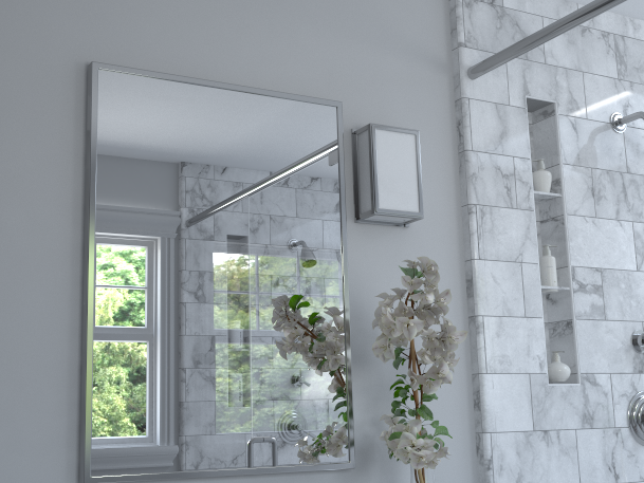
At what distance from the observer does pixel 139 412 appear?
2.13 metres

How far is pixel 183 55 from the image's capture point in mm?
2383

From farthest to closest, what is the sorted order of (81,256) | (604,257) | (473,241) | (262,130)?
(604,257) → (473,241) → (262,130) → (81,256)

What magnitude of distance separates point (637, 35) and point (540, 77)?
70 cm

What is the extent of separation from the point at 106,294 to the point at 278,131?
0.64 m

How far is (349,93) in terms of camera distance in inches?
103

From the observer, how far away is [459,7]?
2.83 metres

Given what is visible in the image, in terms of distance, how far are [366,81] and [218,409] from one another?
1.02 meters

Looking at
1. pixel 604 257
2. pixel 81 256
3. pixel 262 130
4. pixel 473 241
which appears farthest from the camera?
pixel 604 257

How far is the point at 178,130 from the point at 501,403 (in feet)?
12.0

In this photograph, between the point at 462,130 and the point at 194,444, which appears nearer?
the point at 194,444

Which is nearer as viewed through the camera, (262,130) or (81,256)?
(81,256)

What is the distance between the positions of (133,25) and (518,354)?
12.5 ft

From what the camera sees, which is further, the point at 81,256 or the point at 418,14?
the point at 418,14

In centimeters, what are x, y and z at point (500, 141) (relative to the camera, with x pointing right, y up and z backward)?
(124, 69, -648)

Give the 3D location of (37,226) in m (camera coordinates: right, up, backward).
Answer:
(-0.64, 0.03, -2.12)

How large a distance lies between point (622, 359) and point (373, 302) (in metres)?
3.12

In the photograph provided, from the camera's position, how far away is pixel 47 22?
222 cm

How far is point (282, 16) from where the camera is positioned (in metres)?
2.56

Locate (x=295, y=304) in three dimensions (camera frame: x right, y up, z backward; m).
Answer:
(-0.07, -0.16, -2.38)

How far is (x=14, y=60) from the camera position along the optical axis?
2.16m

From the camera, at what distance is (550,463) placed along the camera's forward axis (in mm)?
5076

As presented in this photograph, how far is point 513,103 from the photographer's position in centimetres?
658
